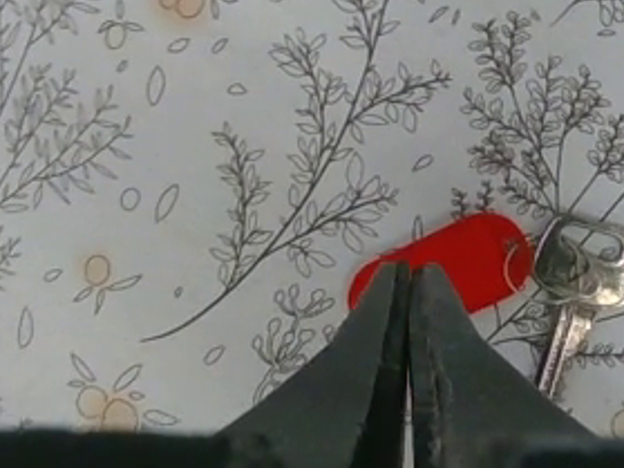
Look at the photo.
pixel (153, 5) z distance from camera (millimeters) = 243
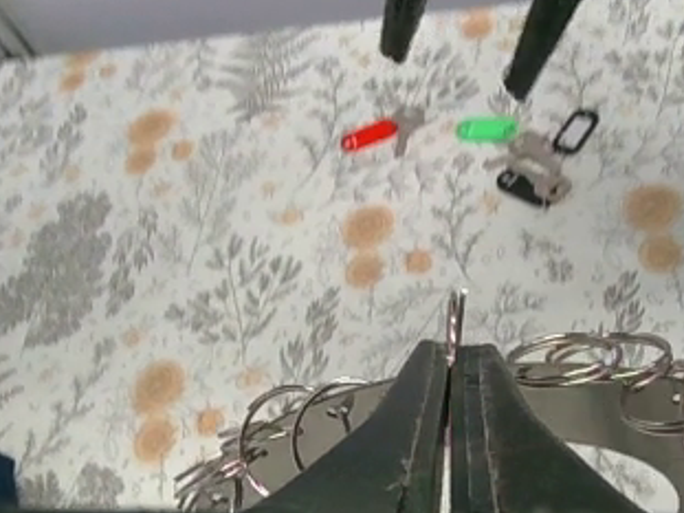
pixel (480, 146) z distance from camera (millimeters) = 640
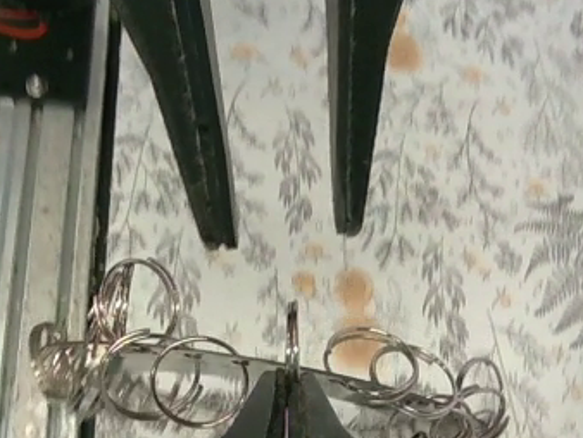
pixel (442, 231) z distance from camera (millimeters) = 536
